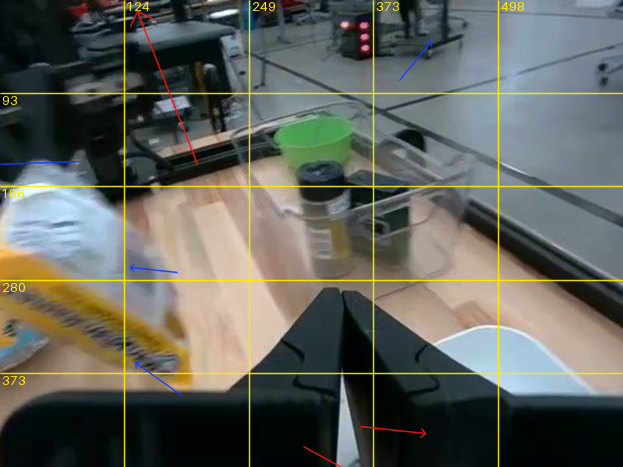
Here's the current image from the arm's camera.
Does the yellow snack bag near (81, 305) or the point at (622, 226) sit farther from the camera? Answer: The point at (622, 226).
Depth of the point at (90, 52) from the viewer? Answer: 10.5 inches.
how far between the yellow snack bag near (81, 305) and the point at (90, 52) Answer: 7.1 inches.
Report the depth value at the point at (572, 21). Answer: 201.1 inches.
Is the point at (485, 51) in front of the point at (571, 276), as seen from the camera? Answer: No.
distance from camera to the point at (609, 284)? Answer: 13.3 inches.
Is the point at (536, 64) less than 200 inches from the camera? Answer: Yes.
